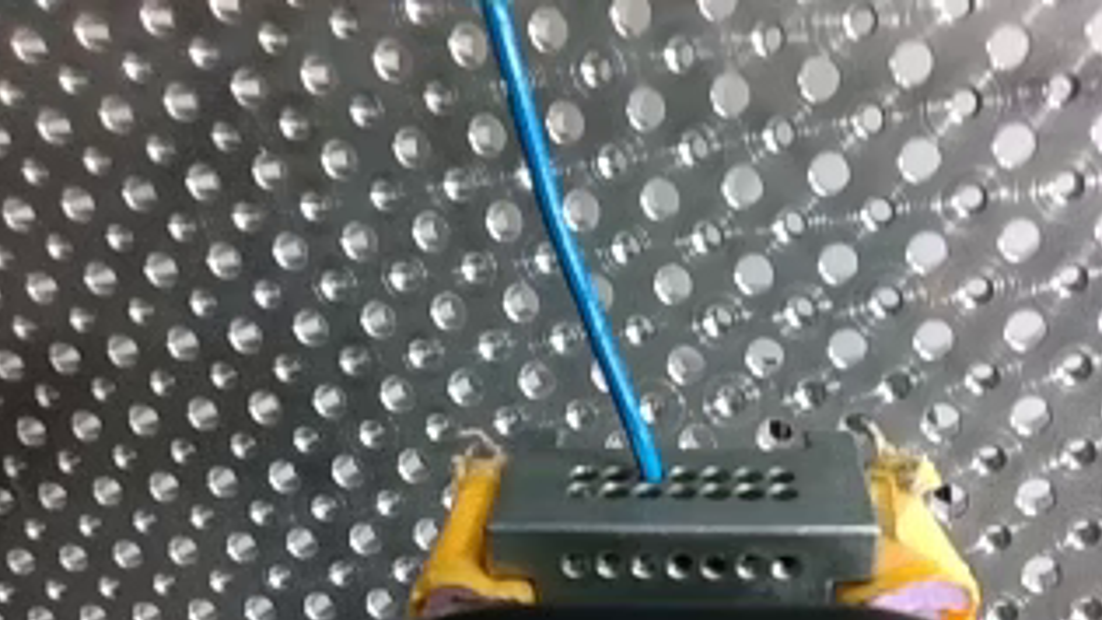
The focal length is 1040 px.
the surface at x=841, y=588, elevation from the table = 138 millimeters
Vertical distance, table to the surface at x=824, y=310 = 0 millimeters
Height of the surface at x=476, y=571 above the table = 146 millimeters
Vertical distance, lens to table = 245 millimeters
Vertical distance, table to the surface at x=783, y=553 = 141 millimeters
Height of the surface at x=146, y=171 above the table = 0 millimeters
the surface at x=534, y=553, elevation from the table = 145 millimeters
